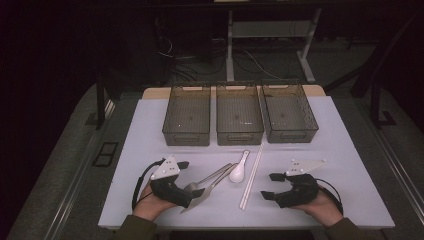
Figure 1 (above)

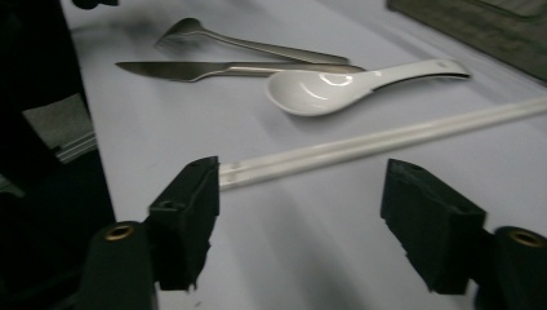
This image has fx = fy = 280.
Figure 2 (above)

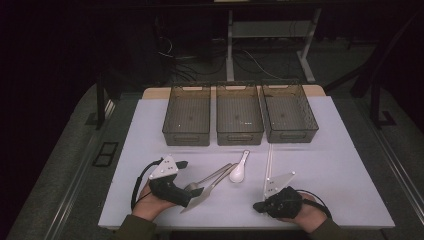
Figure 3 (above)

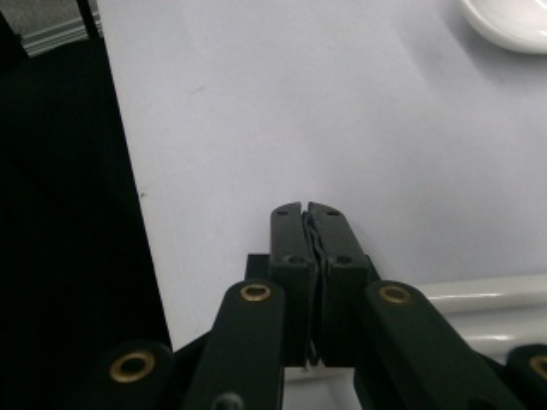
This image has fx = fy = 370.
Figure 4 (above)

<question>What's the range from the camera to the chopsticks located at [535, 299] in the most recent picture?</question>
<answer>4.0 in</answer>
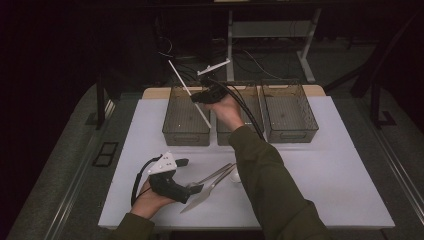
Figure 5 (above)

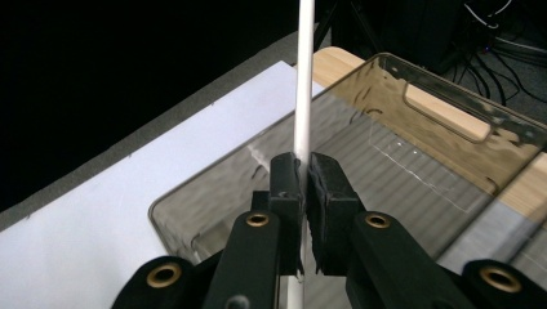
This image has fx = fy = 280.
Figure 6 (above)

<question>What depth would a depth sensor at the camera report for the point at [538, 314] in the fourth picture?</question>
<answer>3.9 in</answer>
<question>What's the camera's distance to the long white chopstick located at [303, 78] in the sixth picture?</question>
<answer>4.4 in</answer>
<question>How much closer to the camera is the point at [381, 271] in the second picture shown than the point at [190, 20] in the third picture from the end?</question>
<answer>1.0 in</answer>
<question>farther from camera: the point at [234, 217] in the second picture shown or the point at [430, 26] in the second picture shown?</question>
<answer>The point at [430, 26] in the second picture shown</answer>
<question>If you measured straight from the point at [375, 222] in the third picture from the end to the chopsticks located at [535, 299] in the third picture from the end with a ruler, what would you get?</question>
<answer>1.8 in</answer>
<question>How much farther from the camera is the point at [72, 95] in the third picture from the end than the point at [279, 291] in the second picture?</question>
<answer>3.0 in</answer>
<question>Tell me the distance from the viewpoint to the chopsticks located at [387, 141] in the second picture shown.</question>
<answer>6.6 in</answer>
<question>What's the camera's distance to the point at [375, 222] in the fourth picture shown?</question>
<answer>4.5 in</answer>
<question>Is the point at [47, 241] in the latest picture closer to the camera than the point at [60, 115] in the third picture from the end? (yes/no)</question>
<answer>No</answer>
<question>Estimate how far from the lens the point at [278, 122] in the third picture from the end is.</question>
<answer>5.1 in</answer>
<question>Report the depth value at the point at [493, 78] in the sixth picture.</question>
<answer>45.1 in</answer>
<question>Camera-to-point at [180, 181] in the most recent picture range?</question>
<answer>12.5 in</answer>
